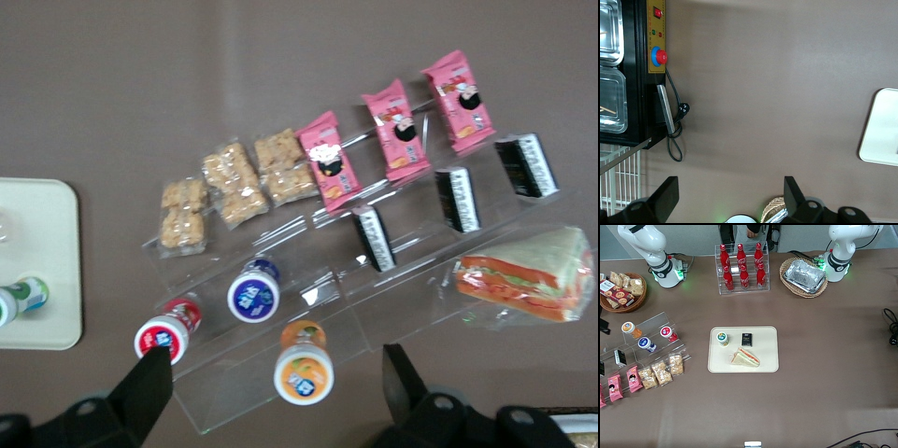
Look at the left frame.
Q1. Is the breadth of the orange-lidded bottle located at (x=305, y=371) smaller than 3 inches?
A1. Yes.

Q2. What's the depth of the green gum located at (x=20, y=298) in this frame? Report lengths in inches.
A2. 20.2 inches.

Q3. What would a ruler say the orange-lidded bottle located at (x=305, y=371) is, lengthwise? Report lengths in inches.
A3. 3.7 inches.

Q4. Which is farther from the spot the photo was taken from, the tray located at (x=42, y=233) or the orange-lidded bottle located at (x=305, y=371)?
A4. The tray.

